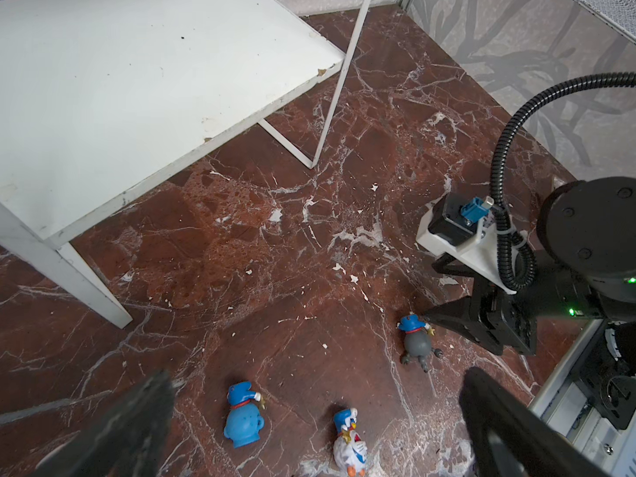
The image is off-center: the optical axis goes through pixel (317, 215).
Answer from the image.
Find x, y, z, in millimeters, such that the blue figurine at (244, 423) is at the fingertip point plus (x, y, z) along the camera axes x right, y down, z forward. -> (-62, 115, 159)
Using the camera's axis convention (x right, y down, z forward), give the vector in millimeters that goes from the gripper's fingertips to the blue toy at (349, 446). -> (29, 139, 165)
